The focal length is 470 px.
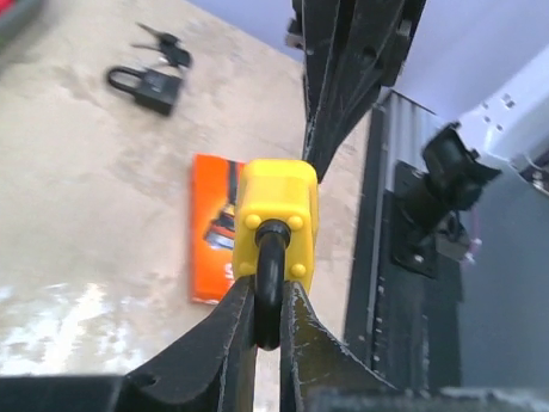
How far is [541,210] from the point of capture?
81.0 centimetres

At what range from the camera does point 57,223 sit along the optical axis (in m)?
0.44

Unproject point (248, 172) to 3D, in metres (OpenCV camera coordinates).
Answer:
(-0.008, -0.011, 0.157)

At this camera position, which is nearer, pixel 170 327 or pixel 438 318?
pixel 170 327

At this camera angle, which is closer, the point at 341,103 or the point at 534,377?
the point at 341,103

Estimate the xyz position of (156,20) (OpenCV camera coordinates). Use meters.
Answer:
(-0.172, -0.271, 0.689)

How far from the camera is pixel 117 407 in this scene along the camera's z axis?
3.3 centimetres

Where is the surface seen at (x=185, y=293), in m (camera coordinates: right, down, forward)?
(-0.085, 0.084, 0.450)

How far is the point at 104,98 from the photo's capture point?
55.5 centimetres

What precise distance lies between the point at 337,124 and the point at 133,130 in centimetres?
34.3

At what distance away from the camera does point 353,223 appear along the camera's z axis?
605 millimetres

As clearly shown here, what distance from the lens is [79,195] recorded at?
46.5cm

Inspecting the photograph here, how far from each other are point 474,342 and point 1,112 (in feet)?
1.93

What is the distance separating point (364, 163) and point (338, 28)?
46.3 cm

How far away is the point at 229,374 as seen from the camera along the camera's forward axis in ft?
0.26

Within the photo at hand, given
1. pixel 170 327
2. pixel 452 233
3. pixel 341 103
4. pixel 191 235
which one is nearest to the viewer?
pixel 341 103

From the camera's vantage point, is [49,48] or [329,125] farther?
[49,48]

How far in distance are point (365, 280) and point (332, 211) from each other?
0.10 metres

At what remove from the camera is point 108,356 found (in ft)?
1.27

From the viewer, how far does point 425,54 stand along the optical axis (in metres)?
0.79

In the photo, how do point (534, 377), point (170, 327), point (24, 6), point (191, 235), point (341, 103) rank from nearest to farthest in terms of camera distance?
point (341, 103) → point (170, 327) → point (191, 235) → point (24, 6) → point (534, 377)

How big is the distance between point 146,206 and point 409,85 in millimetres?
557

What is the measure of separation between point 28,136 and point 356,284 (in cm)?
38.9
